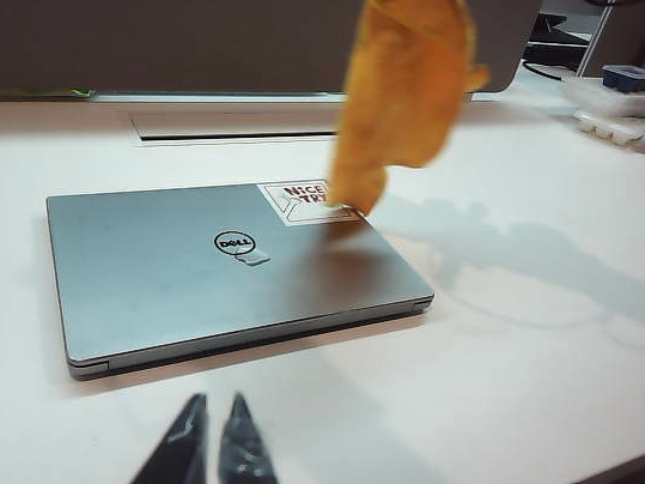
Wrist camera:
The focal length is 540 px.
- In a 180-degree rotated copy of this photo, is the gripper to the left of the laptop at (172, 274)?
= yes
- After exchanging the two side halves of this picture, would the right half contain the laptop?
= yes
